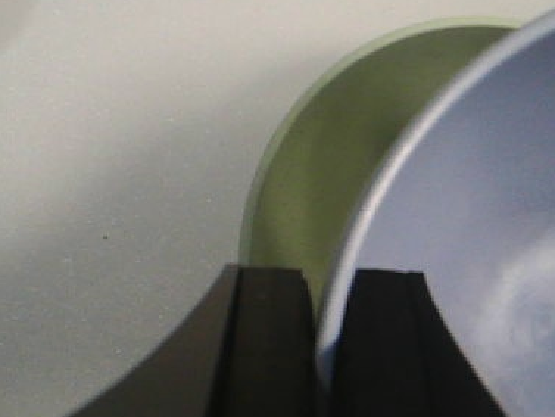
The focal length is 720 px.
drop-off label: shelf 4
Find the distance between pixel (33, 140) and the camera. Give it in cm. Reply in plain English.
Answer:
The camera is 24.1 cm from pixel (33, 140).
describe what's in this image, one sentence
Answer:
A dark two-fingered gripper has the rim of a pale blue bowl between its fingers, with a green bowl partly hidden behind it on a light grey surface.
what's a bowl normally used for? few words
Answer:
Holding food or liquids
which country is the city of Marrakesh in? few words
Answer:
Morocco
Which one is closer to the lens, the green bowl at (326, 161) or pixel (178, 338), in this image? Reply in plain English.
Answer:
Pixel (178, 338) is closest.
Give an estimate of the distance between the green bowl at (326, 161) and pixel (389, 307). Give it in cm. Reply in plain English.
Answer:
11.1 cm or so.
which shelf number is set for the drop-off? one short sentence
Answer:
The drop-off is set to shelf 4.
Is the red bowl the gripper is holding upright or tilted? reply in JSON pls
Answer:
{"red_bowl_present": false, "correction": "The bowl between the gripper fingers is pale blue, not red."}
